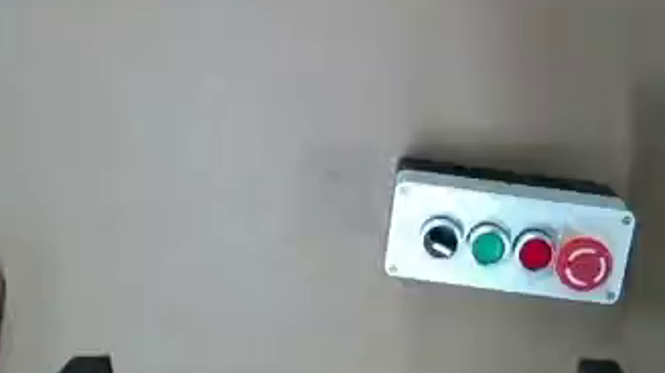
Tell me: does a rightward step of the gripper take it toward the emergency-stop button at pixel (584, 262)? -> yes
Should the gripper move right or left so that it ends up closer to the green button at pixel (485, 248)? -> right
